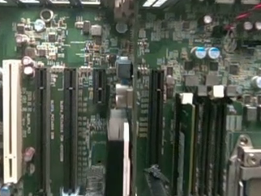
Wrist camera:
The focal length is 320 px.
What distance separates the spot at (106, 84) from the camera? Measure in mm. A rough figure will do. Just the number.
230
Camera distance of the spot at (223, 45)? Measure in mm. A rough figure will do. Just the number.
235
How far is the spot at (13, 84) to the motherboard @ (69, 42)? Measure in mm. A rough figure will do. Just the number.
49
Depth of the motherboard @ (69, 42) from the viewer? Measure in mm. A rough figure will do. Just the number.
225
